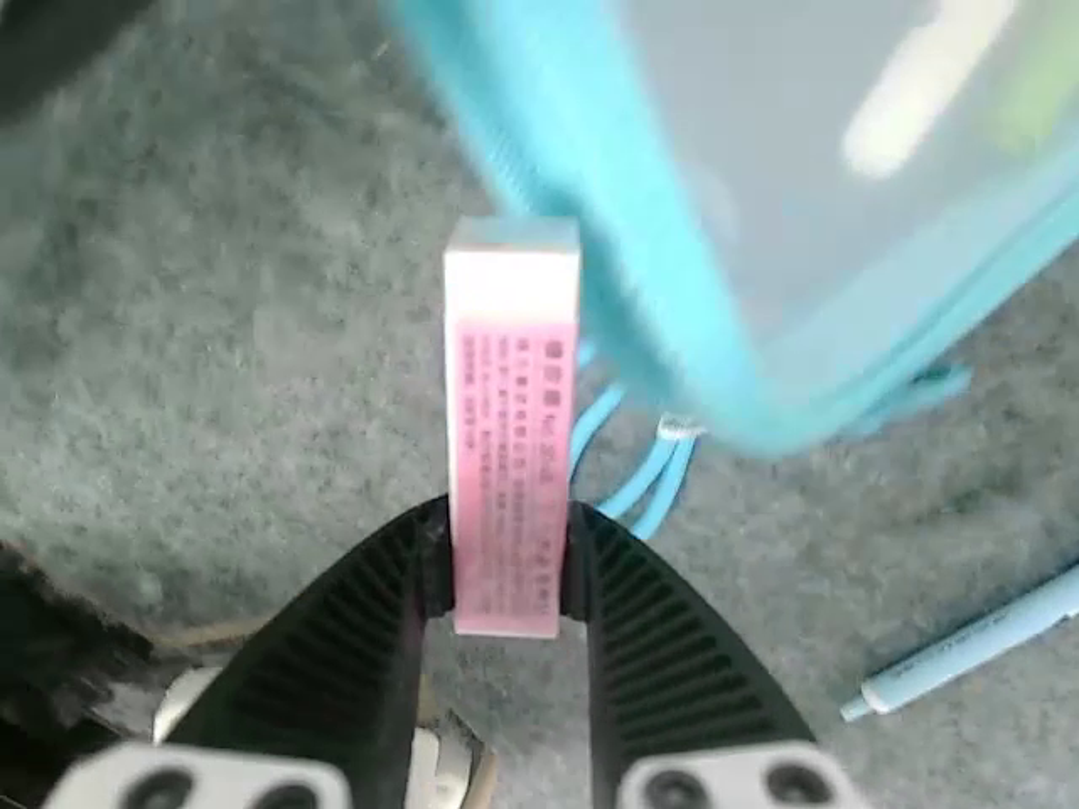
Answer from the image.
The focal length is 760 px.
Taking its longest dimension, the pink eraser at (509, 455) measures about 6.8 centimetres.
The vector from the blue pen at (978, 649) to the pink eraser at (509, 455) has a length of 18.5 centimetres.
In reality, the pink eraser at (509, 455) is 1.8 centimetres wide.
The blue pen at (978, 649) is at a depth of 22.7 centimetres.
